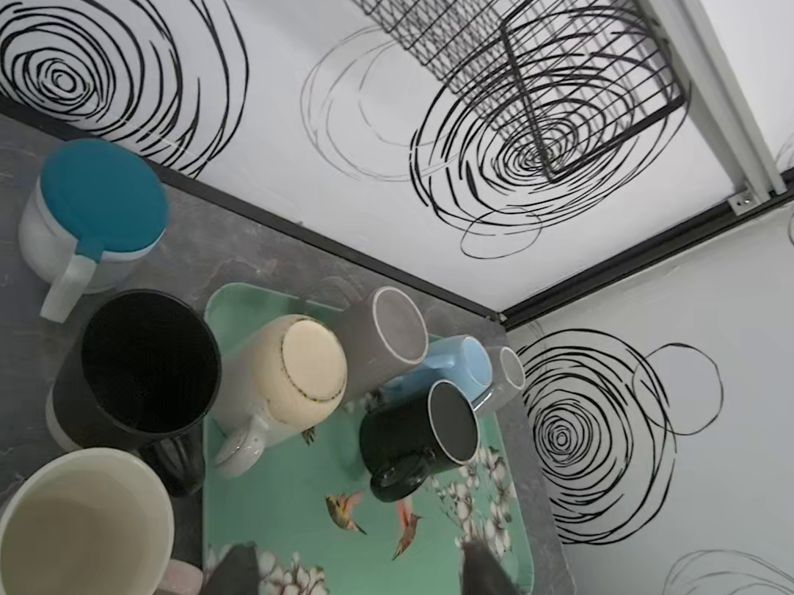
Operator: If the tall grey mug at (509, 378) is struck on the side facing away from the cream mug at (285, 376), which way does it get knocked from the camera's view, right or left?
Robot: left
Operator: If this photo were rotated 90 degrees clockwise, would the cream mug at (285, 376) be above or below the tall grey mug at (509, 378)?
Robot: above
